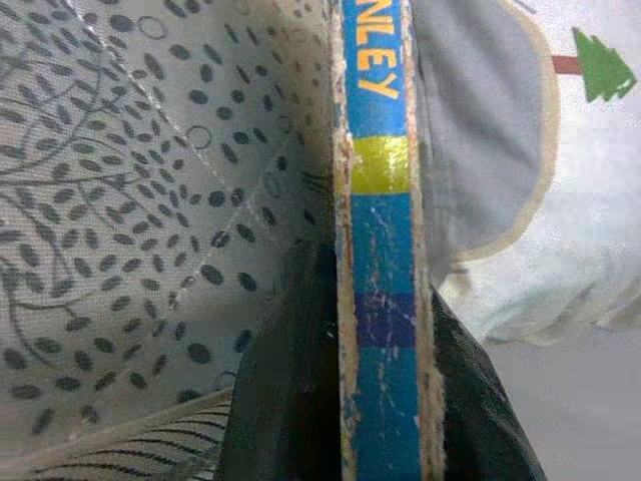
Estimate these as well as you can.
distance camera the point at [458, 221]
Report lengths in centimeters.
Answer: 25.1 cm or so.
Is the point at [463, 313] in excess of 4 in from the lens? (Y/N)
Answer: Y.
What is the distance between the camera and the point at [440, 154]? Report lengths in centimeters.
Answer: Maybe 25.2 cm.
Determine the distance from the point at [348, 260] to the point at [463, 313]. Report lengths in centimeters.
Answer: Straight line: 20.8 cm.
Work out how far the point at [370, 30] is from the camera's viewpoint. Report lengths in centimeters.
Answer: About 6.5 cm from the camera.
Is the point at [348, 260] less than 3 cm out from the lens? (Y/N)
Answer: N.
